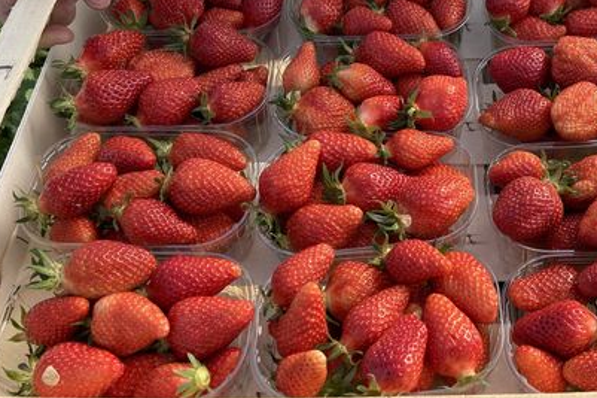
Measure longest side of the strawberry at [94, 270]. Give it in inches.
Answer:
2.2 in
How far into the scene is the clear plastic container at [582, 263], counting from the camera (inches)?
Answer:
23.1 in
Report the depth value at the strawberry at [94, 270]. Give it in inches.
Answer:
22.2 in
